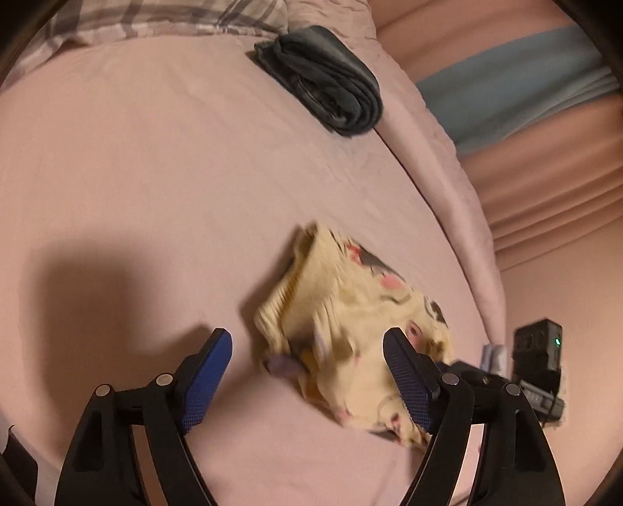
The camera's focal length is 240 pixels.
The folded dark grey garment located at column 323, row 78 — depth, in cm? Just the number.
24.2

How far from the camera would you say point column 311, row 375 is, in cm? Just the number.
14.6

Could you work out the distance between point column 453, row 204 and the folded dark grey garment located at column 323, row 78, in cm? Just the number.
47.1

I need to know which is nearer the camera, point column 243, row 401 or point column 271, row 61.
point column 243, row 401

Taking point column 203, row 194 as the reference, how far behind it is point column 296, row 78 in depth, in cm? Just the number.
11.3

